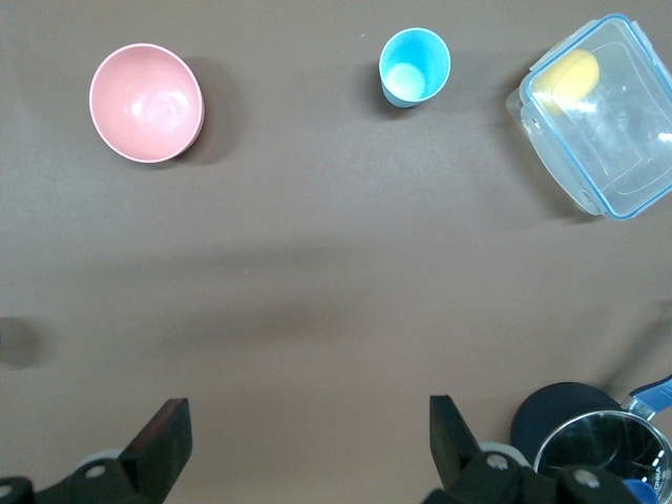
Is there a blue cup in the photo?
Yes, there is.
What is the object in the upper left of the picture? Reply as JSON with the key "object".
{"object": "bowl"}
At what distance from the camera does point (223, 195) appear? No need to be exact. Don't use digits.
fifty-three centimetres
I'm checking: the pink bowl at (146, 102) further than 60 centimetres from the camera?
no
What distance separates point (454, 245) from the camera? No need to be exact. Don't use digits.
fifty-four centimetres
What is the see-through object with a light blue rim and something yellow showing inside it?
A clear plastic container
